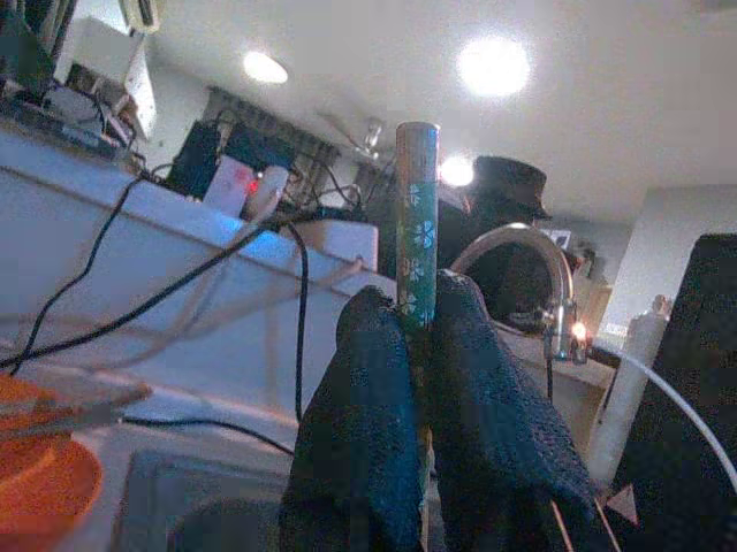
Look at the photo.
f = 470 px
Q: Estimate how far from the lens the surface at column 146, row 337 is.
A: Approx. 45.2 centimeters.
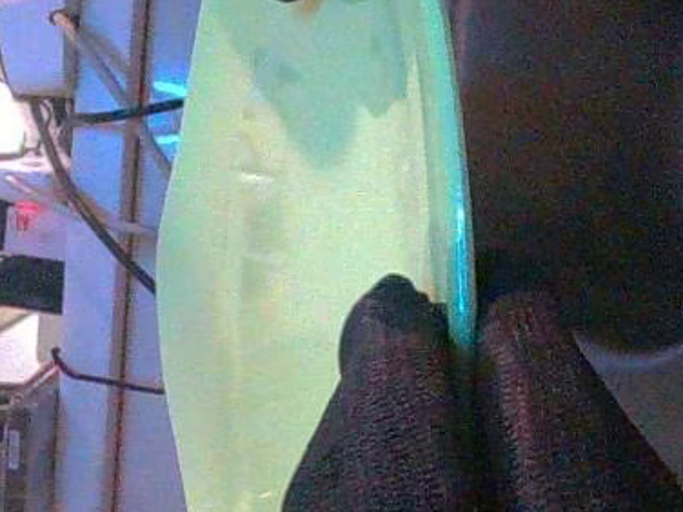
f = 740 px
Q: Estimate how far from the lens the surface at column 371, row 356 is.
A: Approx. 7.7 centimeters.
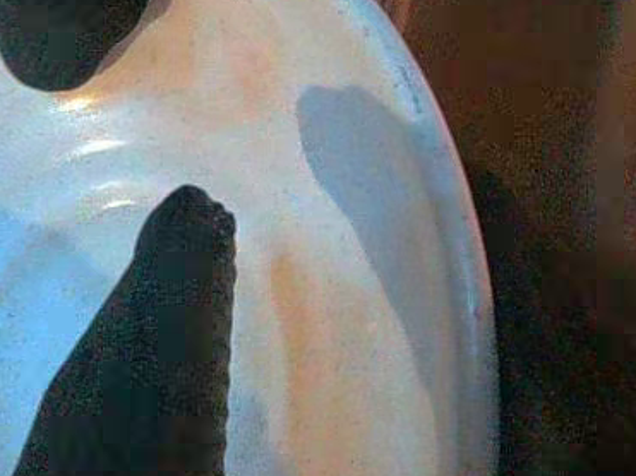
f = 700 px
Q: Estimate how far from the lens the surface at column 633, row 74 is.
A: Approx. 42.6 centimeters.
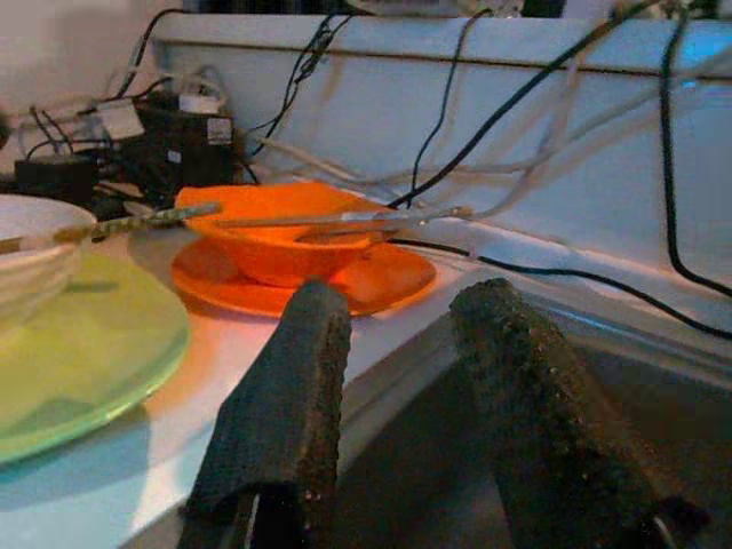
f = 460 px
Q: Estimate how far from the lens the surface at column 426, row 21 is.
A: Approx. 44.8 centimeters.
